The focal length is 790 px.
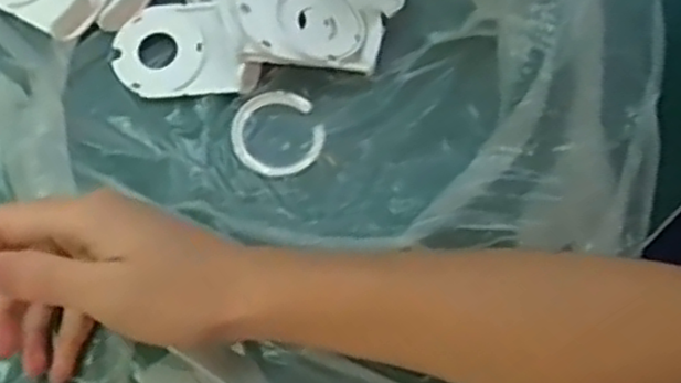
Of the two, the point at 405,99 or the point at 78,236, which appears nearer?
the point at 78,236

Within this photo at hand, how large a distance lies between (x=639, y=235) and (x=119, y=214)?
25.7 cm

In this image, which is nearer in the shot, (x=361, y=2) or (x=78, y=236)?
(x=78, y=236)

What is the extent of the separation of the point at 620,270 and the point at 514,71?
0.107 m

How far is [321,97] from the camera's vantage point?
0.447 m

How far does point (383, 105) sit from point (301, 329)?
0.150m

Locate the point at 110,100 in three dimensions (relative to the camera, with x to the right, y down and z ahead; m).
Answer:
(-0.129, -0.051, 0.431)

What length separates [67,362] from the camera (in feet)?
1.217

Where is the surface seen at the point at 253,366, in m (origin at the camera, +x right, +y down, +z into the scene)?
(-0.042, 0.083, 0.379)

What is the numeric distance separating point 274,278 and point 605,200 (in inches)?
7.18

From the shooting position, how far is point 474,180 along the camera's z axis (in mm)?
400

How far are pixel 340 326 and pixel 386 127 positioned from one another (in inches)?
5.09

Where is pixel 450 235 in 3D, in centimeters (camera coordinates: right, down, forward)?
(5.4, 2.1, 39.5)

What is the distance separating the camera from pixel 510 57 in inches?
15.44

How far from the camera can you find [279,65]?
44.3cm

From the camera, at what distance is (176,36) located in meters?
0.445

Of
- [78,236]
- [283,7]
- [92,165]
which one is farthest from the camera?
[283,7]

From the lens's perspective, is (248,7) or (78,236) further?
(248,7)

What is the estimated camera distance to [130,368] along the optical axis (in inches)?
14.87

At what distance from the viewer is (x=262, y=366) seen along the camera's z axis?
380 mm

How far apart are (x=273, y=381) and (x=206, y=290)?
65 mm

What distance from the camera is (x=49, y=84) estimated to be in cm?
40.9

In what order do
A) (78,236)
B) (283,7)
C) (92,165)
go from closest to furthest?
(78,236) < (92,165) < (283,7)
